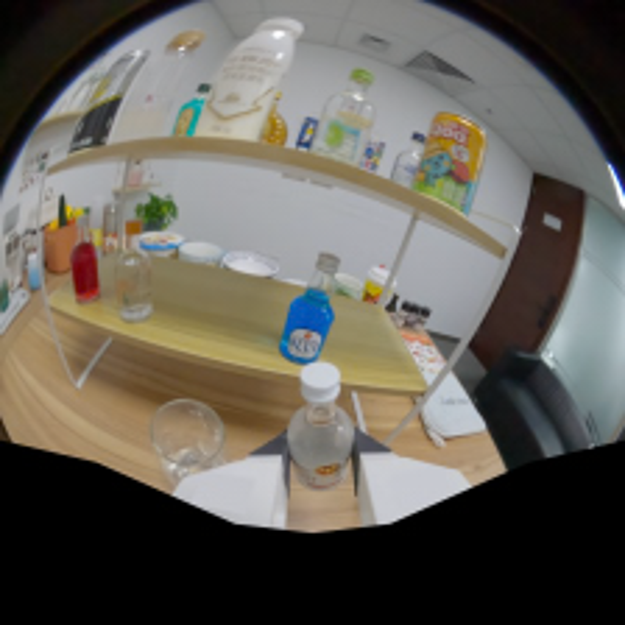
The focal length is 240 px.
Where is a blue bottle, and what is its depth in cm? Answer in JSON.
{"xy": [311, 316], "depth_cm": 19.8}
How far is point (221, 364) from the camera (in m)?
0.197
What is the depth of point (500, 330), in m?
2.156
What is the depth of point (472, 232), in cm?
15.0
